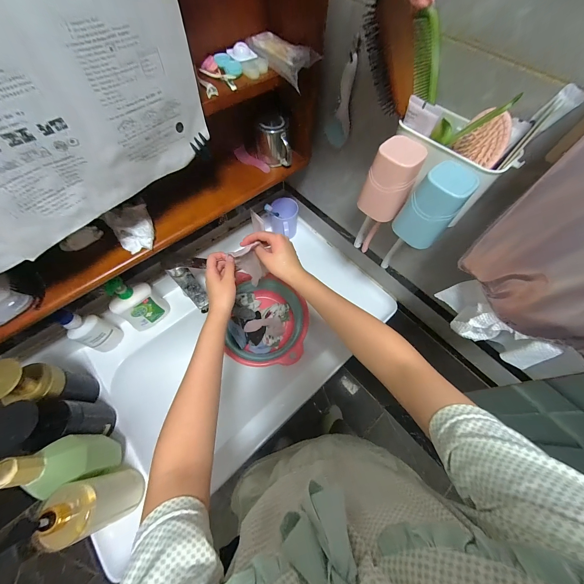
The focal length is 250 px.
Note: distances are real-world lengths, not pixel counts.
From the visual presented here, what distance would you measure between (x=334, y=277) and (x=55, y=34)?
70.3cm

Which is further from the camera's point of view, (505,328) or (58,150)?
(505,328)

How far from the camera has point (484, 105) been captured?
32.1cm

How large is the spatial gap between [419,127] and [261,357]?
2.024ft

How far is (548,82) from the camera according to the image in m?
0.276

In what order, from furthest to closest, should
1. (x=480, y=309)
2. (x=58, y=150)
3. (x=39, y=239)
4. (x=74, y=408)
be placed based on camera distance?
(x=74, y=408) → (x=480, y=309) → (x=39, y=239) → (x=58, y=150)

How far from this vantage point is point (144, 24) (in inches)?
10.06

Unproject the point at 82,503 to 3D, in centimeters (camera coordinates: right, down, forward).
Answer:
(-32.1, 32.5, 38.5)

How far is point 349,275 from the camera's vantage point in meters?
0.777

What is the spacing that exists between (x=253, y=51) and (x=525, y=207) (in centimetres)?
46.7

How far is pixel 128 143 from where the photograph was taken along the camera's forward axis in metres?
0.315

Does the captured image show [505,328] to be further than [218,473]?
No

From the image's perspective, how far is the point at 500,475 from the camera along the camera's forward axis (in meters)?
0.202

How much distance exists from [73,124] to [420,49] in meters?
0.414

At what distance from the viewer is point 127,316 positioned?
1.950 feet

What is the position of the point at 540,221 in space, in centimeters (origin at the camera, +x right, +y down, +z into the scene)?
(25.3, -7.1, 25.5)

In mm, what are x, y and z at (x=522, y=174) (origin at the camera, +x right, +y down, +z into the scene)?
(305, -156, 332)

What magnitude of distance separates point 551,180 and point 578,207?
3.4cm

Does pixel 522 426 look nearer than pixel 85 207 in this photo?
No

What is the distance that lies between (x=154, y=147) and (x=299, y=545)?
48.8 cm

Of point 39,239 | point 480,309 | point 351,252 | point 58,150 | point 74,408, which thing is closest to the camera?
point 58,150

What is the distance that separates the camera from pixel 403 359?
1.096 ft

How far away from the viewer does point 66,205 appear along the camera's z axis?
0.313 meters
